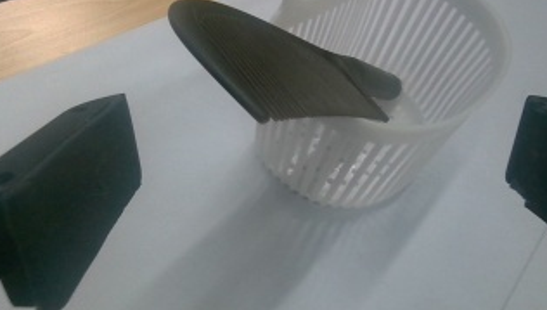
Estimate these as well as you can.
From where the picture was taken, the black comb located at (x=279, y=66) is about 11.1cm away.
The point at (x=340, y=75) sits 16.5cm from the camera.
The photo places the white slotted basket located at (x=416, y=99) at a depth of 25.9cm.
